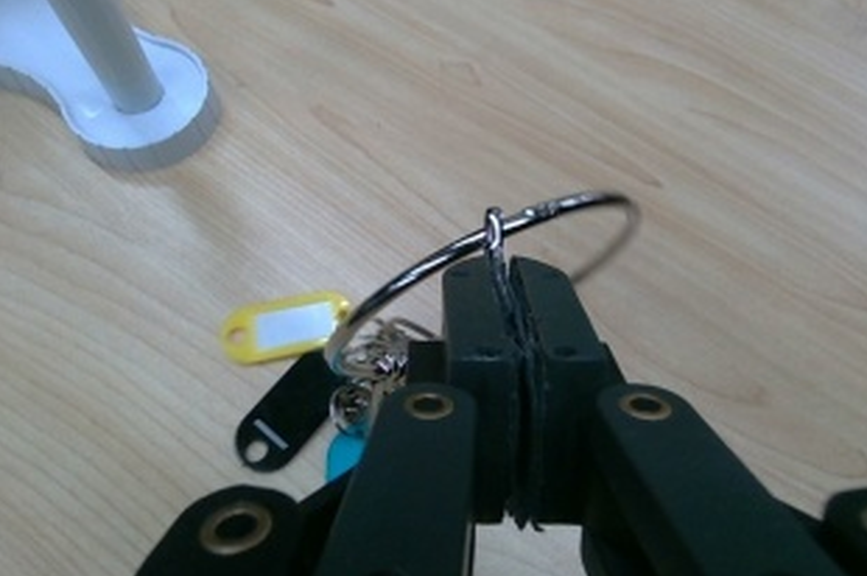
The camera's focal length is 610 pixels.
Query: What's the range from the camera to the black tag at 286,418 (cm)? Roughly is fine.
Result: about 21 centimetres
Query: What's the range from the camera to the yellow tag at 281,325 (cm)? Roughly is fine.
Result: about 22 centimetres
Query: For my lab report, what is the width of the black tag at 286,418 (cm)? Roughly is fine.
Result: about 2 centimetres
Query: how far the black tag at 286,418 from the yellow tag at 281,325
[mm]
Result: about 34 millimetres
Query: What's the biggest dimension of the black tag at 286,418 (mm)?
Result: about 41 millimetres
